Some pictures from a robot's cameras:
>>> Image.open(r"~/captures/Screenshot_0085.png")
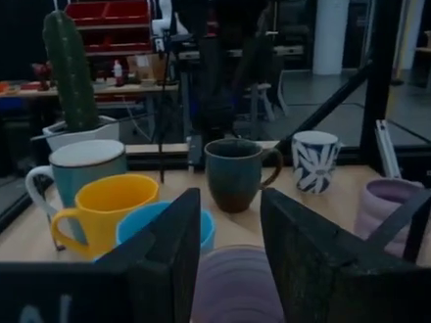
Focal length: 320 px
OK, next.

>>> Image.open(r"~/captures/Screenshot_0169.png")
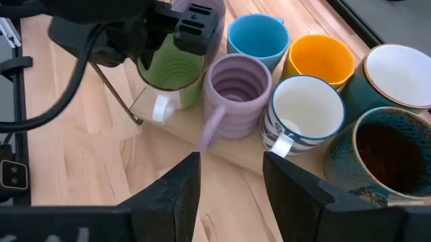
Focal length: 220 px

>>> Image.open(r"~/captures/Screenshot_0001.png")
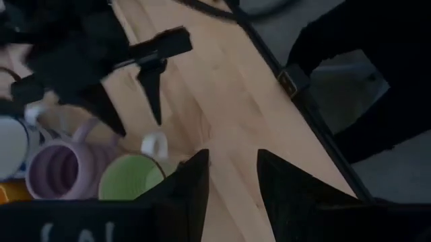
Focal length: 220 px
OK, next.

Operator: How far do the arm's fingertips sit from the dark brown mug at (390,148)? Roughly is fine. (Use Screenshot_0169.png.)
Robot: 0.26 metres.
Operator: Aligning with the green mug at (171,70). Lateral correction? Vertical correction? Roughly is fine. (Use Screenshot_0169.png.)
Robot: Approximately 0.07 metres left and 0.02 metres up.
